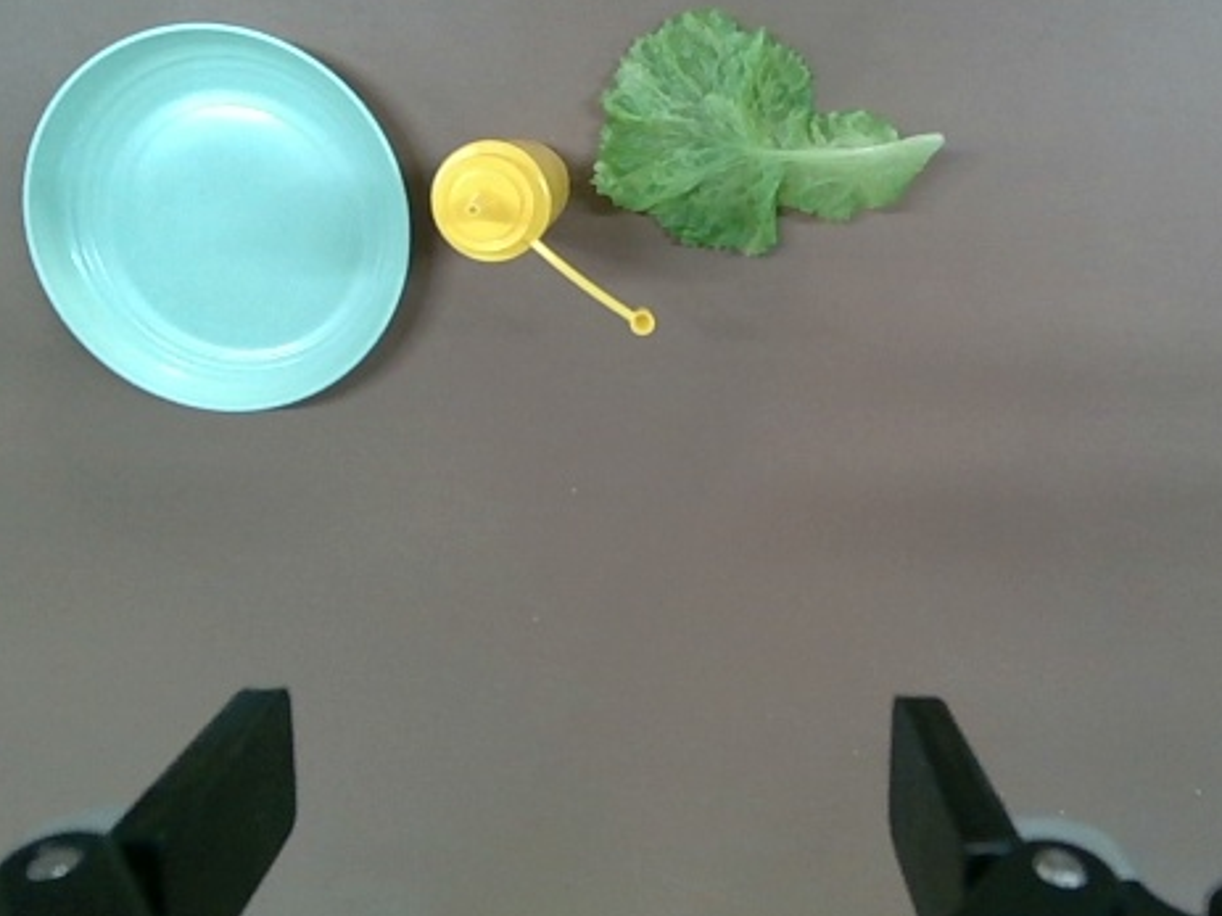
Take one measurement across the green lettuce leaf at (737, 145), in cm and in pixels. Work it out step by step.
Physical span ≈ 14.3 cm
Edge pixels: (615, 72), (853, 214)
Span in the image = √((853 - 615)² + (214 - 72)²) = 277 px
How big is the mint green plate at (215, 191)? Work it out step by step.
Physical span ≈ 19.8 cm
Edge pixels: (216, 25), (216, 407)
Span in the image = 407 - 25 = 382 px
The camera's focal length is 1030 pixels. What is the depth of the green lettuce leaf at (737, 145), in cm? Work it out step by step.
Distance = focal length × physical span / span in the image = 1030 × 14.3 / 277 = 53.2 cm
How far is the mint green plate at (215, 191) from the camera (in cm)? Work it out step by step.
Distance = focal length × physical span / span in the image = 1030 × 19.8 / 382 = 53.4 cm
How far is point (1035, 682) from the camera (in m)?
0.607
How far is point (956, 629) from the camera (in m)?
0.600
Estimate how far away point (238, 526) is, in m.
0.584
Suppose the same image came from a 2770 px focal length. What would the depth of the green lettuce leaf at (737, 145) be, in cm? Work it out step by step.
Distance = focal length × physical span / span in the image = 2770 × 14.3 / 277 = 143.0 cm
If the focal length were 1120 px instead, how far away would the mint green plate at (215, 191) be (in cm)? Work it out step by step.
Distance = focal length × physical span / span in the image = 1120 × 19.8 / 382 = 58.1 cm
